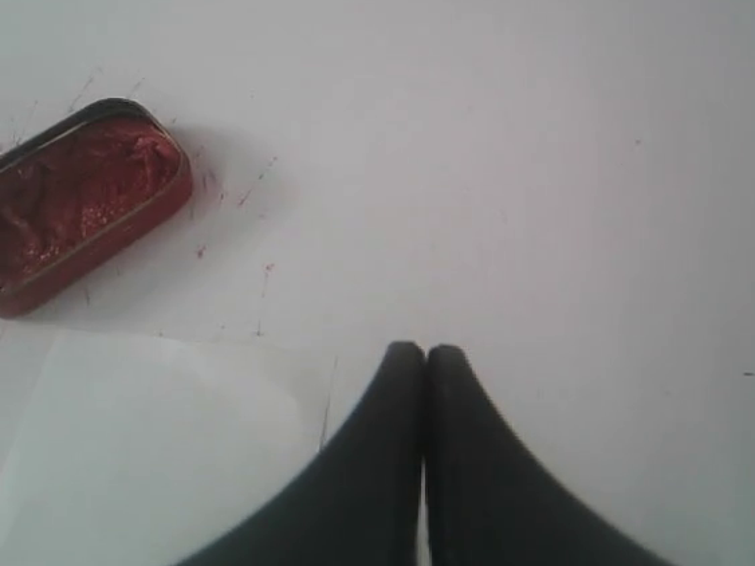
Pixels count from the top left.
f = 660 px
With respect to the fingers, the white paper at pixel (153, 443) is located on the left.
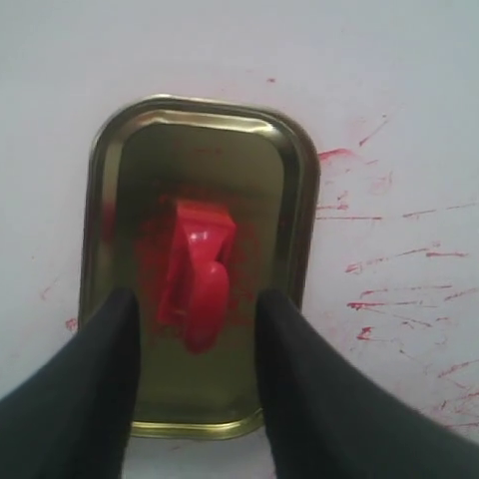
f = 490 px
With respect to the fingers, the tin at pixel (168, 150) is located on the left.
